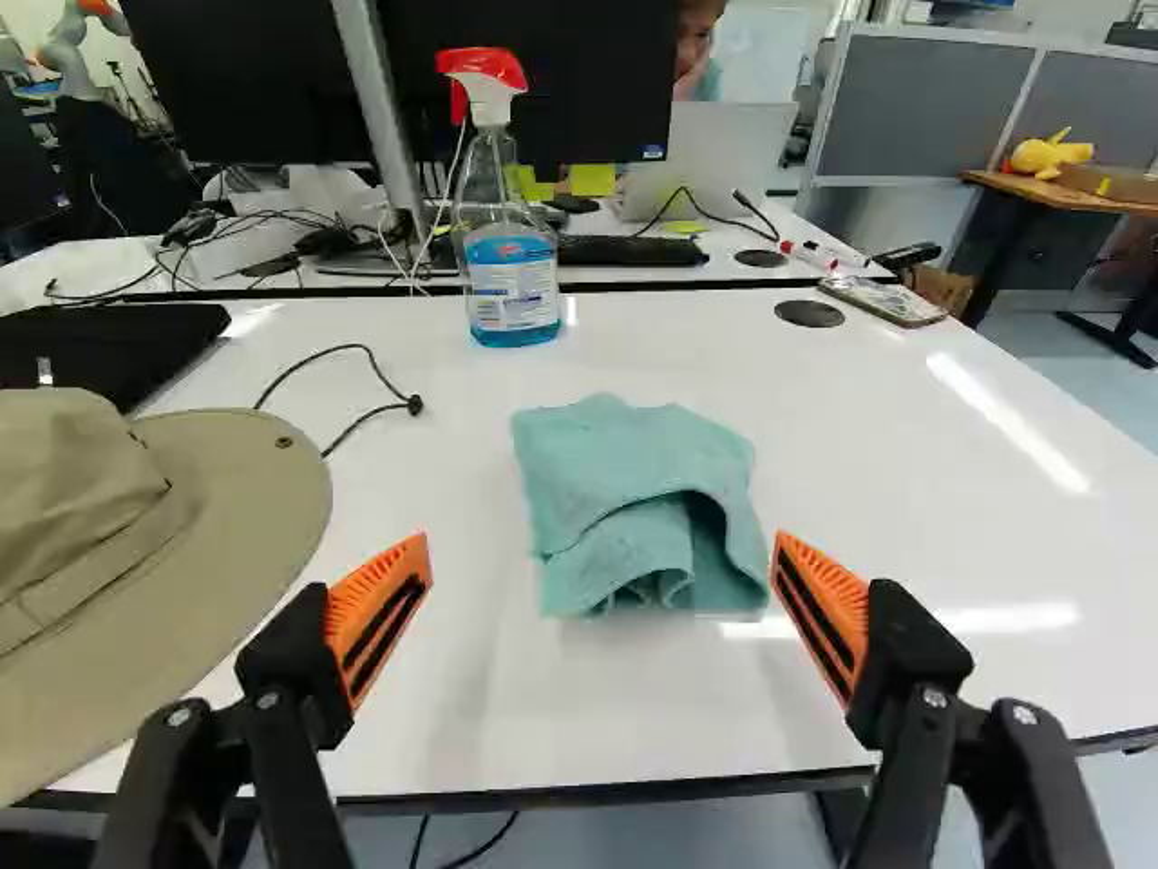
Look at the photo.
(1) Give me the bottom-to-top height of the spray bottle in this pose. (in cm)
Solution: 25.0 cm
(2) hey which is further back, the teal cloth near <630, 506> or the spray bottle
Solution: the spray bottle
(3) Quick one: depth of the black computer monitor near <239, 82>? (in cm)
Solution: 53.3 cm
